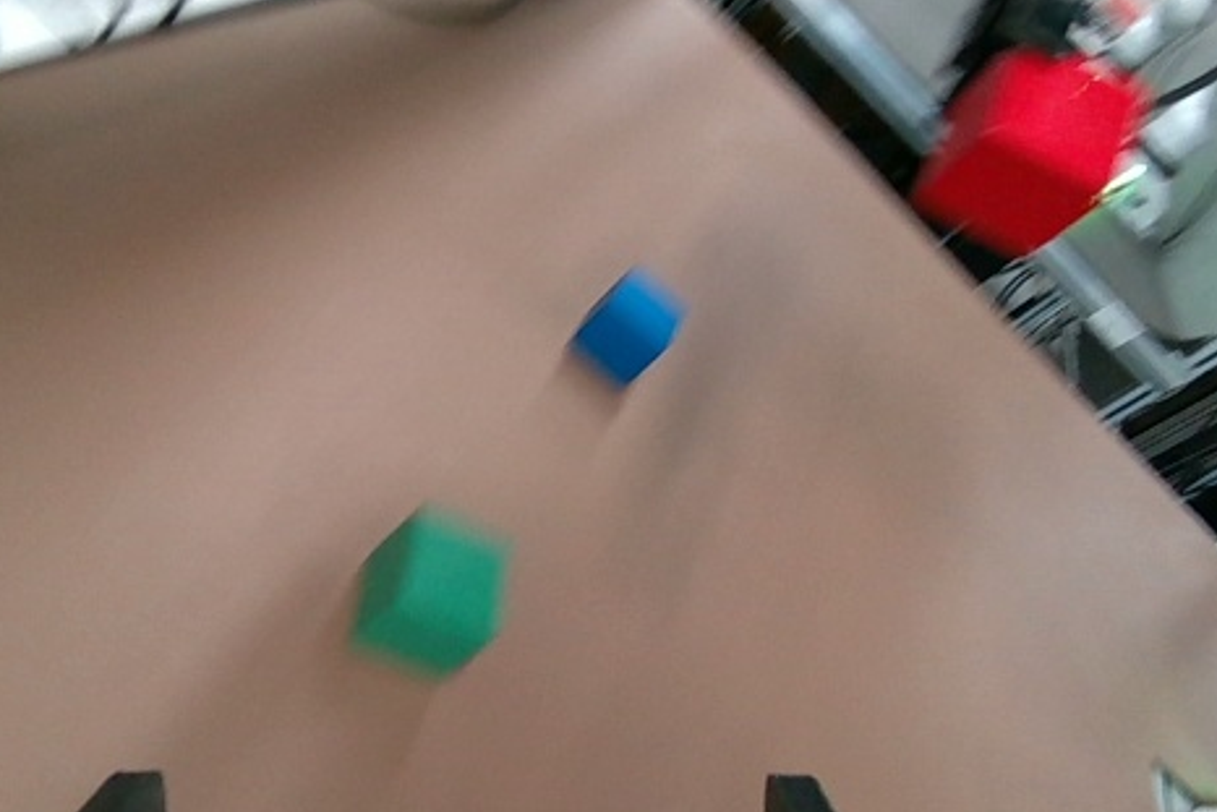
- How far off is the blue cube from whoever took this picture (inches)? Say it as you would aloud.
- twenty-seven inches
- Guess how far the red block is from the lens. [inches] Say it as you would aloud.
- twelve inches
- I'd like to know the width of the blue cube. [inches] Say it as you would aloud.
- two inches
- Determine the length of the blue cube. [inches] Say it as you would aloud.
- three inches
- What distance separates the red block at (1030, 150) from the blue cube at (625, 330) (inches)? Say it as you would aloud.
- fifteen inches
